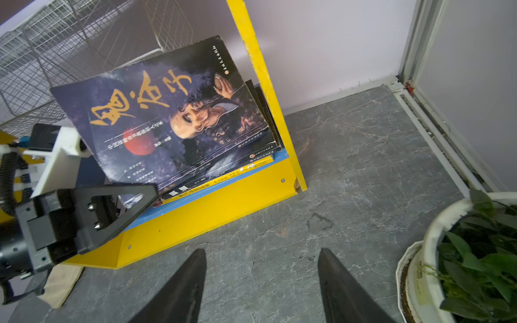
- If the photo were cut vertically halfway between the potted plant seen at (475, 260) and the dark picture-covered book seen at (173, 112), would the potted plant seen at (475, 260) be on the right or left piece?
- Right
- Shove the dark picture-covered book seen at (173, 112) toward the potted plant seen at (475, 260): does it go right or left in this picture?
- Right
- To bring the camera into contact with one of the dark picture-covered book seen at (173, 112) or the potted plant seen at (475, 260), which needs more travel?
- The dark picture-covered book
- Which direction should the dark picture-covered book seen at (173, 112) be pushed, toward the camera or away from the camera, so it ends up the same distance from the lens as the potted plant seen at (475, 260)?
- Toward the camera
